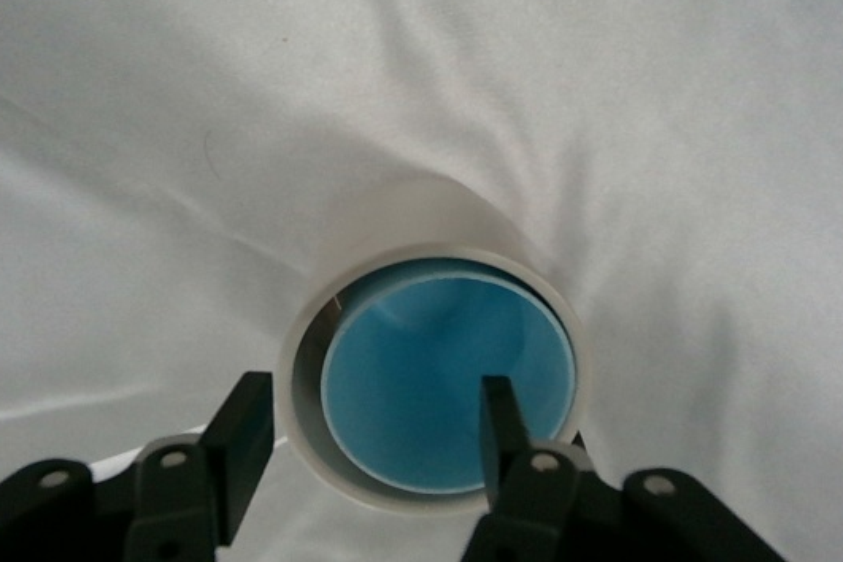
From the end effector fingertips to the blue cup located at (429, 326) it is 9.0 cm.
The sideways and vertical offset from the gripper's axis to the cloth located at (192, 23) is 7.2 cm to the left and 11.8 cm up.
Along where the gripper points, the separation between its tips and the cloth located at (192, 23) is 7.5 cm.
